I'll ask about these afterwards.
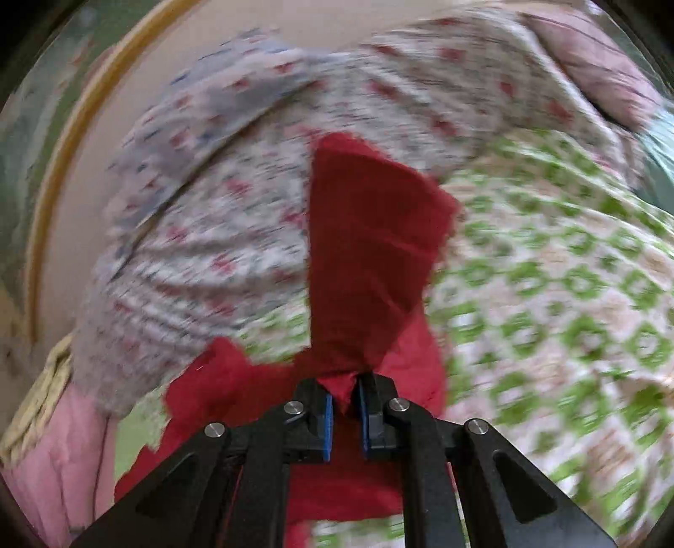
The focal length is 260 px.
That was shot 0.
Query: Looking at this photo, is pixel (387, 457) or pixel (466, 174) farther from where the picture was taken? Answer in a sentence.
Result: Of pixel (387, 457) and pixel (466, 174), the one farther from the camera is pixel (466, 174).
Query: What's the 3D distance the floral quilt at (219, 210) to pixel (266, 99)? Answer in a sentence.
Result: The distance from the floral quilt at (219, 210) to pixel (266, 99) is 20.3 centimeters.
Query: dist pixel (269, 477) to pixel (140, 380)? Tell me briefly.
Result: The estimated distance from pixel (140, 380) to pixel (269, 477) is 74.0 centimeters.
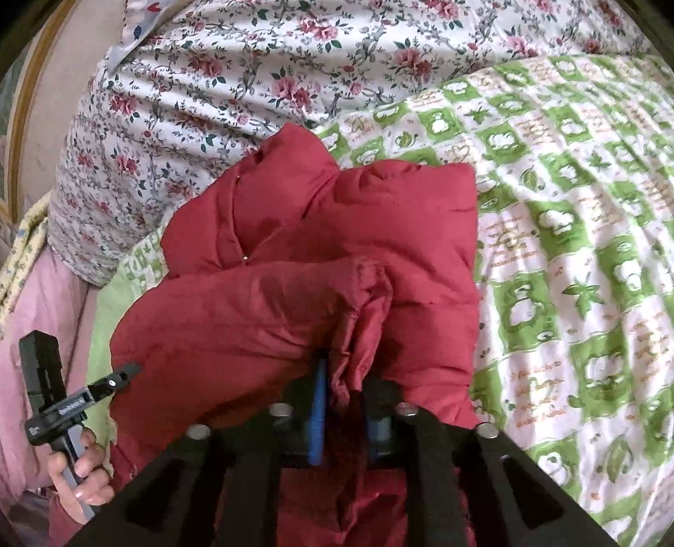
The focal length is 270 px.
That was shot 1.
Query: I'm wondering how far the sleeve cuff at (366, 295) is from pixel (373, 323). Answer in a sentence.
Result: Measured in 3D, the distance from pixel (373, 323) to the sleeve cuff at (366, 295) is 1.2 centimeters.
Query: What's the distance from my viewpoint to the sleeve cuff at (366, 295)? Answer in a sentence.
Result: The sleeve cuff at (366, 295) is at a depth of 10.8 centimeters.
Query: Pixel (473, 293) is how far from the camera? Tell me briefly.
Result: Pixel (473, 293) has a depth from the camera of 11.7 centimeters.
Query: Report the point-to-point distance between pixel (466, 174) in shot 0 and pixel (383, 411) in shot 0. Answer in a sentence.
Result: The distance separating pixel (466, 174) in shot 0 and pixel (383, 411) in shot 0 is roughly 38.9 centimeters.
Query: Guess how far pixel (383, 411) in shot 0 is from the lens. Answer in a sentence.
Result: From where the picture was taken, pixel (383, 411) in shot 0 is about 7.5 centimeters away.
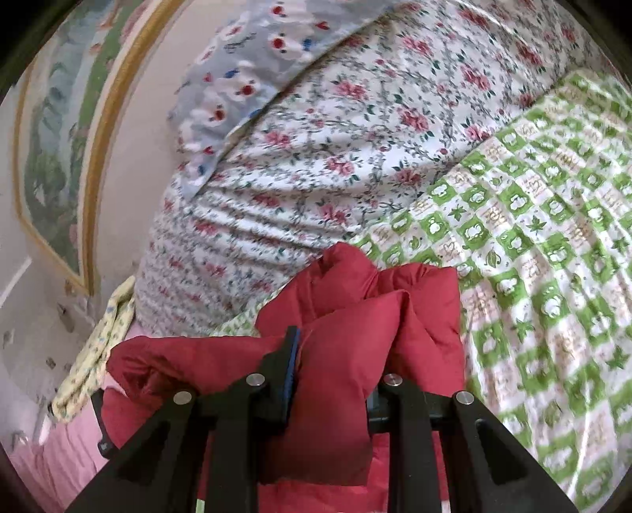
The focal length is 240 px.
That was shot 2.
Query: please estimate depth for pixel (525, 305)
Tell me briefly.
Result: Pixel (525, 305) appears at a camera distance of 18.0 centimeters.
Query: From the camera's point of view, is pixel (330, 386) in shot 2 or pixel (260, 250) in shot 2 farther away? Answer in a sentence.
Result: Between pixel (260, 250) in shot 2 and pixel (330, 386) in shot 2, the greater distance from the camera belongs to pixel (260, 250) in shot 2.
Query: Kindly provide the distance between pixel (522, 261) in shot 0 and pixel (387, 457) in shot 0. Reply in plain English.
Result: Straight-line distance, pixel (522, 261) in shot 0 to pixel (387, 457) in shot 0: 24.8 centimeters.
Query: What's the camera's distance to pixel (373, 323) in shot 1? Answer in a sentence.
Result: Pixel (373, 323) in shot 1 appears at a camera distance of 10.6 centimeters.
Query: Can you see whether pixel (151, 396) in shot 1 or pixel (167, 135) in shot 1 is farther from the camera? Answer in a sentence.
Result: Between pixel (167, 135) in shot 1 and pixel (151, 396) in shot 1, the one that lies farther from the camera is pixel (167, 135) in shot 1.
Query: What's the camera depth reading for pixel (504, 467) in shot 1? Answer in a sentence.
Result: The distance between the camera and pixel (504, 467) in shot 1 comes out to 4.9 centimeters.
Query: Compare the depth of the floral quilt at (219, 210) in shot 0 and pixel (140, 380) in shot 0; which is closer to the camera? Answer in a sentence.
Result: Measured from the camera, the closer of the floral quilt at (219, 210) in shot 0 and pixel (140, 380) in shot 0 is the floral quilt at (219, 210) in shot 0.
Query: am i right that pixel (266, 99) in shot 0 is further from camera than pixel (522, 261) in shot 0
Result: Yep.
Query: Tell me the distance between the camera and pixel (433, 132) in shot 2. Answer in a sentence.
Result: The photo places pixel (433, 132) in shot 2 at a depth of 31.2 centimeters.
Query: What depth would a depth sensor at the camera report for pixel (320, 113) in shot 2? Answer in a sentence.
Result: In camera coordinates, pixel (320, 113) in shot 2 has a depth of 33.3 centimeters.
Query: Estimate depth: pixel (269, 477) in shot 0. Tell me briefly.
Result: The depth of pixel (269, 477) in shot 0 is 4.8 centimeters.
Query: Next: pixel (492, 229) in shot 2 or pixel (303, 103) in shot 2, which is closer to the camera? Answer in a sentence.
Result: Comparing how far pixel (492, 229) in shot 2 and pixel (303, 103) in shot 2 are from the camera, the nearer is pixel (492, 229) in shot 2.
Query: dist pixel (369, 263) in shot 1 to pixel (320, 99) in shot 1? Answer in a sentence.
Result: The distance from pixel (369, 263) in shot 1 to pixel (320, 99) in shot 1 is 26.3 centimeters.
